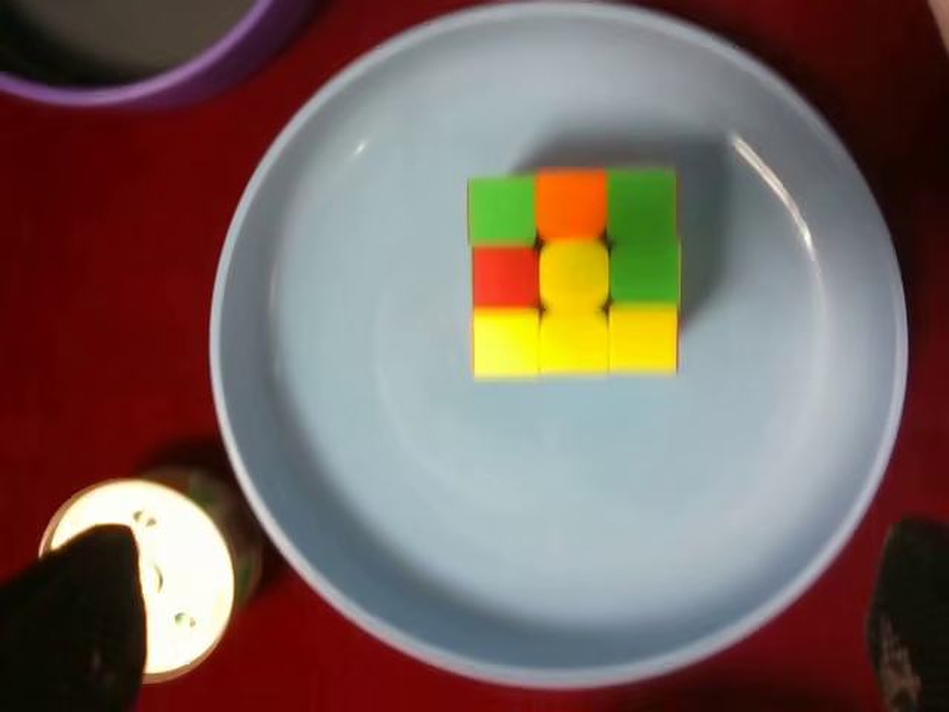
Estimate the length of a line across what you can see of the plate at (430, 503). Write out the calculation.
Actual span ≈ 21.9 cm
Edge pixels: (211, 344), (906, 344)
Apparent span = 906 - 211 = 695 px
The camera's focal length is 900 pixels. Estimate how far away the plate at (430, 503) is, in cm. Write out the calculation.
Depth = focal length × actual span / apparent span = 900 × 21.9 / 695 = 28.4 cm
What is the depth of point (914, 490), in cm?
30.7
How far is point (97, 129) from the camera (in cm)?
31.7
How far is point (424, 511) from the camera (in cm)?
31.4
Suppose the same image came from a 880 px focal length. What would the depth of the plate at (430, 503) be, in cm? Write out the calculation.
Depth = focal length × actual span / apparent span = 880 × 21.9 / 695 = 27.7 cm
